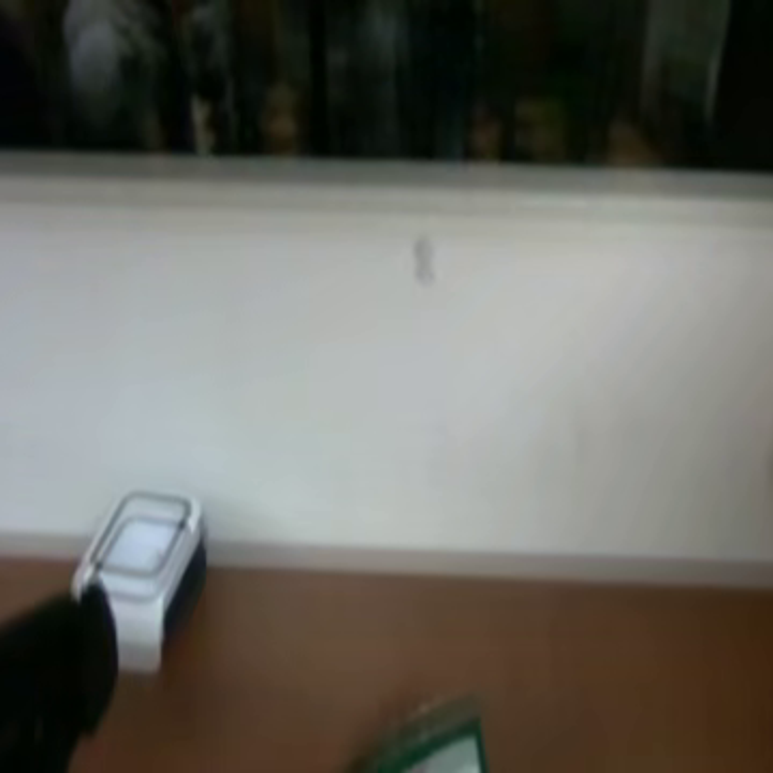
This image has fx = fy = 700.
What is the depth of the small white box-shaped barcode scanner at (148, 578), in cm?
64.0
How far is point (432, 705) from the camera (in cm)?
59.5
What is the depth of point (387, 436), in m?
0.67
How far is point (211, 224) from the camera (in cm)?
57.2
